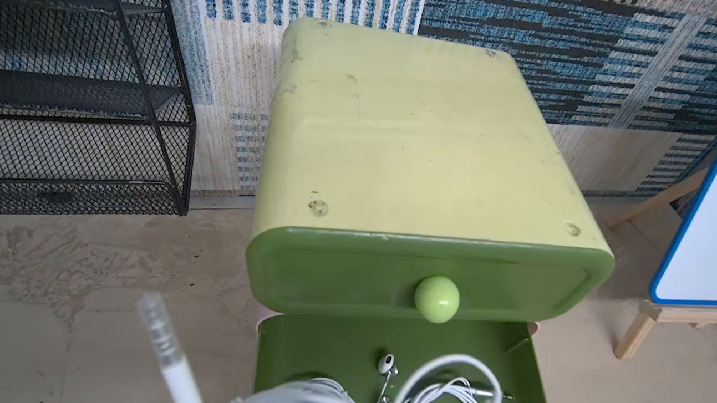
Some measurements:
**From this photo, how wide is the round light-green knob at (438, 291) (centimeters)?**
2.3 centimetres.

**Estimate how far from the lens the round light-green knob at (438, 291) is. Use centimeters.**
18.9 centimetres.

